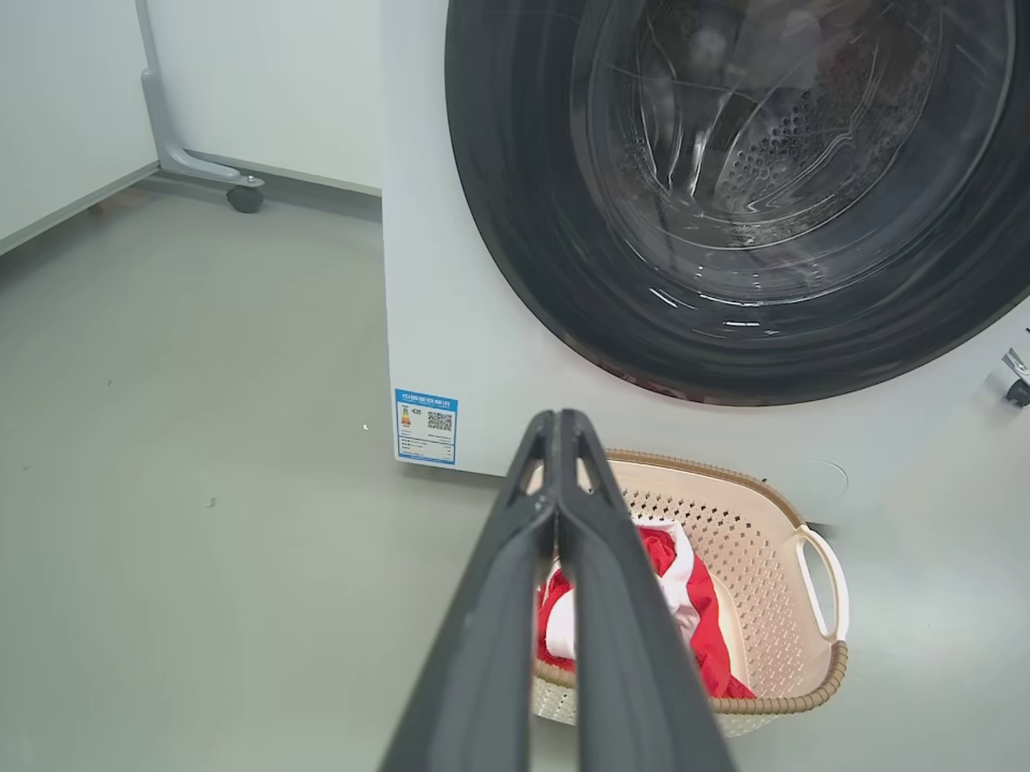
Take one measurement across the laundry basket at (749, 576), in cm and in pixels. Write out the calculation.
Actual size: about 23.3 cm
Edges: (703, 465), (806, 710)
Size in the image = sqrt((806 - 703)^2 + (710 - 465)^2) = 266 px
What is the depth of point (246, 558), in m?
0.532
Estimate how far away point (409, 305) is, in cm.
50.0
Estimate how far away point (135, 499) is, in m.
0.552
